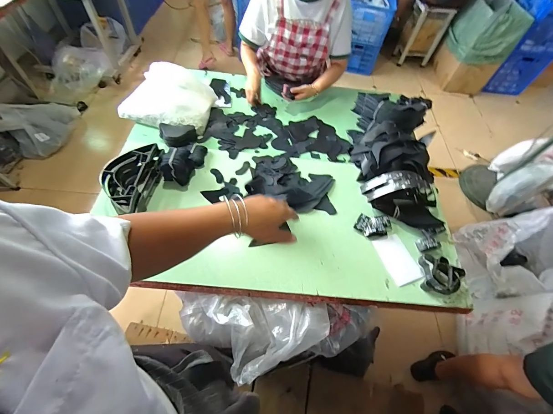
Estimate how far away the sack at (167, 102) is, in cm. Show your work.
Endpoints: (120, 103), (205, 129)
Real size ≈ 36.7 cm
Size in the image = √((205 − 120)² + (129 − 103)²) = 89 px
Focal length ≈ 270 px
Distance from the camera = focal length × real size ÷ size in the image = 270 × 36.7 ÷ 89 = 111.3 cm
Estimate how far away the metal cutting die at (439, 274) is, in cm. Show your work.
Endpoints: (422, 272), (465, 272)
Real size ≈ 12.9 cm
Size in the image = 465 − 422 = 43 px
Distance from the camera = focal length × real size ÷ size in the image = 270 × 12.9 ÷ 43 = 81.0 cm
